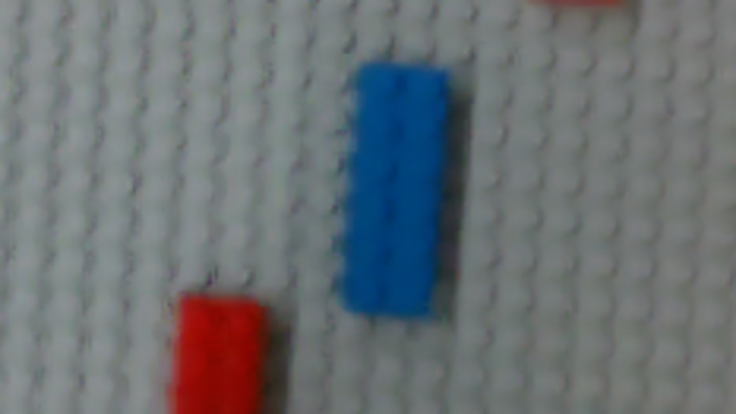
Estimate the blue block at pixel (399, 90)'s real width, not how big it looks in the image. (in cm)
1.7
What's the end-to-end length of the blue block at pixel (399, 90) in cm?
4.7
